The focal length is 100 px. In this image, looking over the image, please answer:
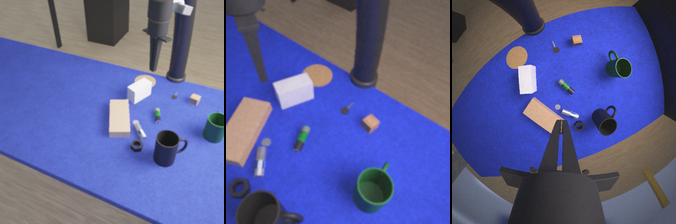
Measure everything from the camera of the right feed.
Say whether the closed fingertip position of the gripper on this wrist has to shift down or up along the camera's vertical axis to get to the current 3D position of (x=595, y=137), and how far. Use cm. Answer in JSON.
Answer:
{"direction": "down", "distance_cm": 10.4}

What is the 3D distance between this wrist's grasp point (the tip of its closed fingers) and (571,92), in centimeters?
21.2

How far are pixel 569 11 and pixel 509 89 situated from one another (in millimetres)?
1373

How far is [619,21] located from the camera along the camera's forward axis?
27.2cm

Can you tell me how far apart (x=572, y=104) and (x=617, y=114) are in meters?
0.22

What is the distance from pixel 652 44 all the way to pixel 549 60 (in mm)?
544

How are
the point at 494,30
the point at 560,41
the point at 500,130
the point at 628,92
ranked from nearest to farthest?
the point at 560,41, the point at 628,92, the point at 500,130, the point at 494,30

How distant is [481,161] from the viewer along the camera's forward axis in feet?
1.83

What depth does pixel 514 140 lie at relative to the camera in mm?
470

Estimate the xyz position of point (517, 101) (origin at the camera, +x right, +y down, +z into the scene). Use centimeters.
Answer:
(-19.8, -4.3, 39.9)

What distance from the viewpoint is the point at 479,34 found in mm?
884

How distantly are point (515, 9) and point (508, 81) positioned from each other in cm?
29.7

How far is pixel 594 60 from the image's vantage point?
1.133 ft

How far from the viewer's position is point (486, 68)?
13.39 inches

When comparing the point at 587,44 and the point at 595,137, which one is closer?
the point at 587,44

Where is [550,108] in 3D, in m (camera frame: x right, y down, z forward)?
(-0.056, -0.012, 0.412)

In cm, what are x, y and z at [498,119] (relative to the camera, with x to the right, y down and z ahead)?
(-32.4, 3.6, 42.7)

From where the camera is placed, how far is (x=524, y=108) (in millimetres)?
410

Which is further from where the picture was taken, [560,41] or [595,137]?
[595,137]

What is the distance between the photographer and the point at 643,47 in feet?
1.01

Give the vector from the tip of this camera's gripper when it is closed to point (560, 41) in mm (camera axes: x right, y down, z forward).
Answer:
(-9, -288, 139)

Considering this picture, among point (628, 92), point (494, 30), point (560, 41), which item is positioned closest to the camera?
point (560, 41)

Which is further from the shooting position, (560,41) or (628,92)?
(628,92)

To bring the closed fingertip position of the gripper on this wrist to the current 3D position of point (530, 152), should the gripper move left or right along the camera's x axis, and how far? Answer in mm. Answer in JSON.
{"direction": "left", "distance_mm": 175}

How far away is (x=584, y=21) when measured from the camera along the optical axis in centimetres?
28.5

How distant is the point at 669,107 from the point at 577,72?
23.32 inches

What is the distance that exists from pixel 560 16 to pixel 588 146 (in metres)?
1.50
